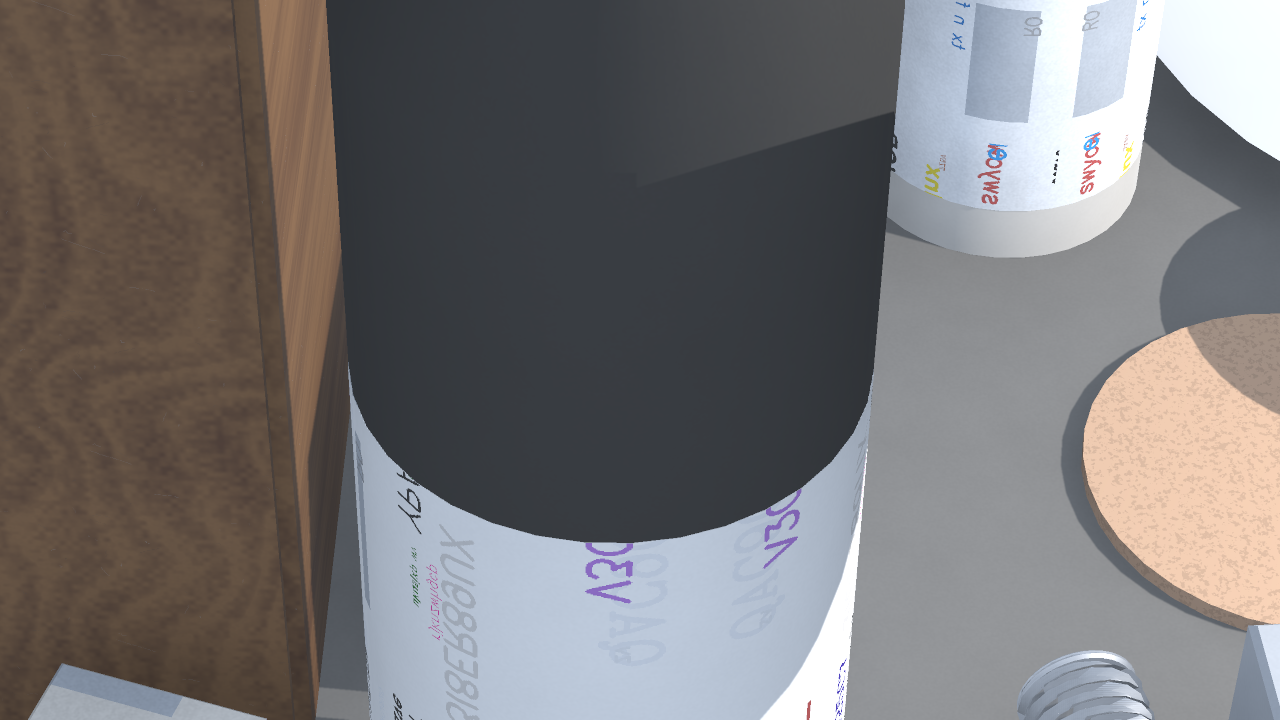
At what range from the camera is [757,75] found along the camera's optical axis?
0.49 metres

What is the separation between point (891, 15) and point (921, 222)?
31.5 centimetres

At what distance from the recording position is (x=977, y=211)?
2.672ft

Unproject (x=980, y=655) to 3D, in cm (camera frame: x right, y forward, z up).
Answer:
(7.3, 73.2, -6.3)

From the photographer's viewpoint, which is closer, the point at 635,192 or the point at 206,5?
the point at 635,192

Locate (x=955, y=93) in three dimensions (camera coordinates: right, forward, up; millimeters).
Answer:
(73, 793, 62)

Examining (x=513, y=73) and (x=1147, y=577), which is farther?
(x=1147, y=577)

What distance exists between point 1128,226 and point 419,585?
1.029 ft

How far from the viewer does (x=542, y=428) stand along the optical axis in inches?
20.73

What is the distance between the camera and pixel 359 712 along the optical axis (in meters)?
0.72

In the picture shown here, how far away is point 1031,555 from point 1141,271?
0.325 ft

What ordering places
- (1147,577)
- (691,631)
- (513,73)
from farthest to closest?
(1147,577), (691,631), (513,73)

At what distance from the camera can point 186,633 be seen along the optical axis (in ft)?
2.25

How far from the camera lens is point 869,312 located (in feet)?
1.79

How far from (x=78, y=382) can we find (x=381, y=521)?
0.09 m

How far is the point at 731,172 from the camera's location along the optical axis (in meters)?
0.49

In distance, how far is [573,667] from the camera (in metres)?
0.56

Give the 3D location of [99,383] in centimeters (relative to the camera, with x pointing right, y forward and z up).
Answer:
(-10.1, 63.9, -0.4)

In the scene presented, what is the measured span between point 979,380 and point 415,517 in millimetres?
263

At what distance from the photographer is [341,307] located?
75.5cm

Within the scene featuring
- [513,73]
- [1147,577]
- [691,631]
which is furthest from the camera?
[1147,577]

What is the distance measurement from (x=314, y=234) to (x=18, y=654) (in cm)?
10.4
